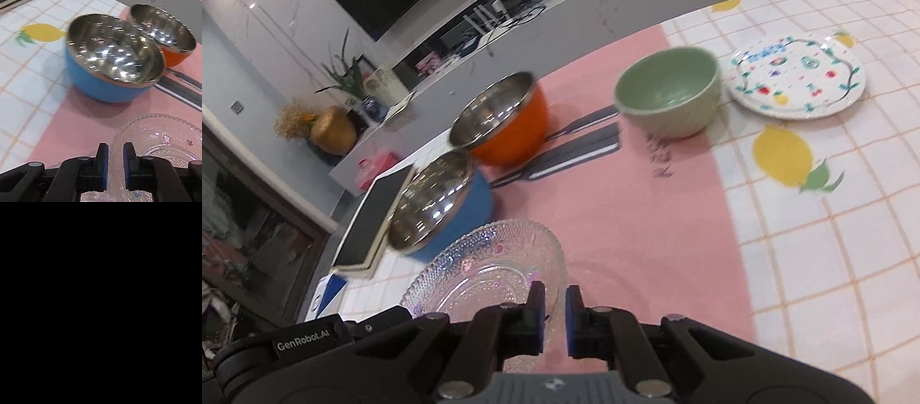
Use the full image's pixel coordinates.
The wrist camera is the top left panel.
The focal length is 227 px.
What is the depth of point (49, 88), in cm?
28.8
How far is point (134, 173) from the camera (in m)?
0.098
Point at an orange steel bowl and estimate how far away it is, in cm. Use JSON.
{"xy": [166, 35], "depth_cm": 40.4}
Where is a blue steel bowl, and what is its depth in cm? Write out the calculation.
Location: (115, 62)
Endpoints: (65, 52), (164, 66)
Size in the image = sqrt((164 - 65)**2 + (66 - 52)**2) = 100 px
Physical size ~ 12.3 cm
Depth = focal length * physical size / size in the image = 227 * 12.3 / 100 = 27.9 cm
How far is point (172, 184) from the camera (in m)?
0.077
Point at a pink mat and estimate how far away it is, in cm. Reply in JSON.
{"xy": [81, 128], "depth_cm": 27.0}
